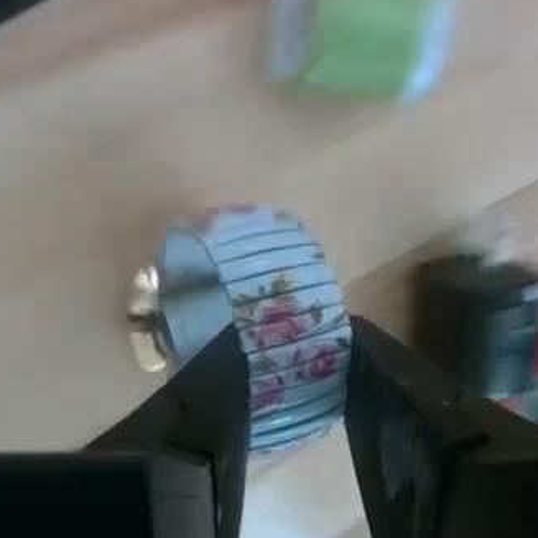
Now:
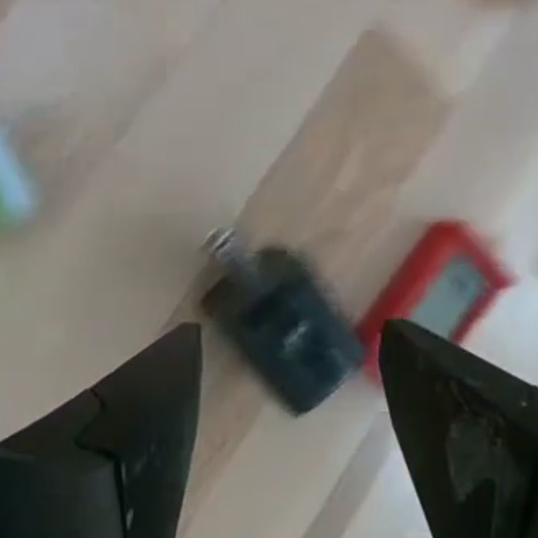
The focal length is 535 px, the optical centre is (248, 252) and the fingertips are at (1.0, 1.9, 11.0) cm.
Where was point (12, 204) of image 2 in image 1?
[415, 79]
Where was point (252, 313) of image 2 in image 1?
[487, 296]
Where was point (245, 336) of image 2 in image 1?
[472, 311]
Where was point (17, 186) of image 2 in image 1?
[429, 67]
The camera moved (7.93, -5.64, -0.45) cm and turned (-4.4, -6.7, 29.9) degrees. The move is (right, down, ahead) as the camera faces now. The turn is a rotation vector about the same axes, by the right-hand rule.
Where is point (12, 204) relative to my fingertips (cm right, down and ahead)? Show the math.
Match in image 1: (415, 79)
Lens distortion: small
Without the rotation = (415, 79) rotated by (4.4, 6.7, -29.9) degrees = (361, -55)
Parallax in x = 361 - 12 = 349 px
Pixels from centre = 361 - 248 = 113 px
Depth = (focal length * move right - pixels from centre * move ahead) / parallax = (535 * 7.93 - 113 * (-0.45)) / 349 = (4242.55 - (-50.85)) / 349 = 4293.4 / 349 = 12.3 cm
Right of the camera = (x - centre x) * depth / focal length = (12 - 248) * 12.3 / 535 = -5.4 cm
Down from the camera = (y - centre y) * depth / focal length = (204 - 252) * 12.3 / 535 = -1.1 cm
Offset = (right, down, depth) - fingertips = (-5.4, -1.1, 12.3) - (1.0, 1.9, 11.0) = (-6.4, -3.0, 1.3) cm
Between the fingers? no
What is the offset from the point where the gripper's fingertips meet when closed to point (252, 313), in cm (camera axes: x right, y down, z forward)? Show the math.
Match in image 1: (487, 296)
Lens distortion: small
Without the rotation = (487, 296) rotated by (4.4, 6.7, -29.9) degrees = (544, 108)
Parallax in x = 544 - 252 = 292 px
Pixels from centre = 544 - 248 = 296 px
Depth = (focal length * move right - pixels from centre * move ahead) / parallax = (535 * 7.93 - 296 * (-0.45)) / 292 = (4242.55 - (-133.2)) / 292 = 4375.75 / 292 = 15.0 cm
Right of the camera = (x - centre x) * depth / focal length = (252 - 248) * 15.0 / 535 = 0.1 cm
Down from the camera = (y - centre y) * depth / focal length = (313 - 252) * 15.0 / 535 = 1.7 cm
Offset = (right, down, depth) - fingertips = (0.1, 1.7, 15.0) - (1.0, 1.9, 11.0) = (-0.9, -0.2, 4.0) cm
Between the fingers? no
